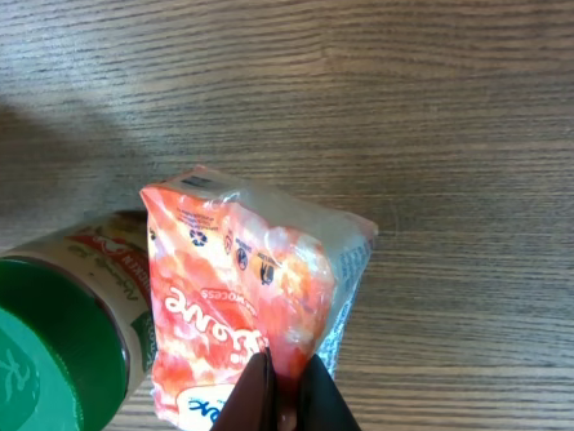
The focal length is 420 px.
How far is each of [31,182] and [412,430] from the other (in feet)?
0.682

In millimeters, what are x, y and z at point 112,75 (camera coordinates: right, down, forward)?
(-72, -58, 172)

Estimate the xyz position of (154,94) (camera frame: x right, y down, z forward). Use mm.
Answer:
(-54, -49, 171)

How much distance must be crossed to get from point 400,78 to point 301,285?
0.105 meters

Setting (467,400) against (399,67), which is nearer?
(399,67)

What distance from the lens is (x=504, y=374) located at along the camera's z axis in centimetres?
17.6

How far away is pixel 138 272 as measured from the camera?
0.492 feet

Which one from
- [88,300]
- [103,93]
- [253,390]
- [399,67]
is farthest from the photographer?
[103,93]

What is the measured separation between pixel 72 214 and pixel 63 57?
0.223 feet

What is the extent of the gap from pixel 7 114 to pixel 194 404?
0.515 feet

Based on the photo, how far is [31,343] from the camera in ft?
0.361

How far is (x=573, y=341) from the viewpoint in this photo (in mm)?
168

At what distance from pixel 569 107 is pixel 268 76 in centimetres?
10.9

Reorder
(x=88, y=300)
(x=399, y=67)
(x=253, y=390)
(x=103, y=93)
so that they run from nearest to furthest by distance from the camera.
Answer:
1. (x=253, y=390)
2. (x=88, y=300)
3. (x=399, y=67)
4. (x=103, y=93)

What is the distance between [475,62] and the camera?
0.149 metres

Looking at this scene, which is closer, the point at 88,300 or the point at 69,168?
the point at 88,300

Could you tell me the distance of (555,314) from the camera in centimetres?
16.6

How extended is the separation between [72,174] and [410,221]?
147 millimetres

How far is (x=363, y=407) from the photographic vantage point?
0.190 meters

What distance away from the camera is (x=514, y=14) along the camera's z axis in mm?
143

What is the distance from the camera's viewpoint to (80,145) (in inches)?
7.15

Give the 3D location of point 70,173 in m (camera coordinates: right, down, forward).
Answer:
(-0.097, -0.019, 0.186)

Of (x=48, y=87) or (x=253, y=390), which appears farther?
(x=48, y=87)
